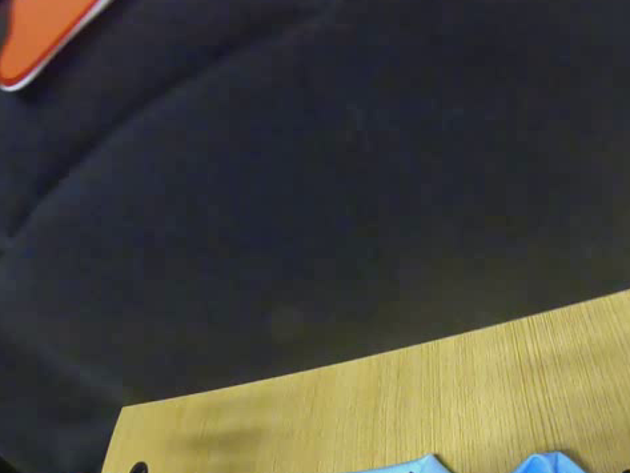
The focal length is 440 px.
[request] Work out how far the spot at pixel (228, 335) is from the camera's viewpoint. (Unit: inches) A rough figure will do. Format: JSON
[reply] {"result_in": 15}
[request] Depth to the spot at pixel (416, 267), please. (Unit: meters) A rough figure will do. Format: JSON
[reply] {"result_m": 0.29}
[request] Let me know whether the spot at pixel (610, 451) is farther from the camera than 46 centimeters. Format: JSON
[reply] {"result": false}
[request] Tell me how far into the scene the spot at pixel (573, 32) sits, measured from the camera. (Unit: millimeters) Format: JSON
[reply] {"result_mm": 153}
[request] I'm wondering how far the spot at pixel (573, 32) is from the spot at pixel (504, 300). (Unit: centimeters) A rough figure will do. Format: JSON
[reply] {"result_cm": 23}
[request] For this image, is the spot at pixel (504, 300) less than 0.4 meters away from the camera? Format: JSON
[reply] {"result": true}
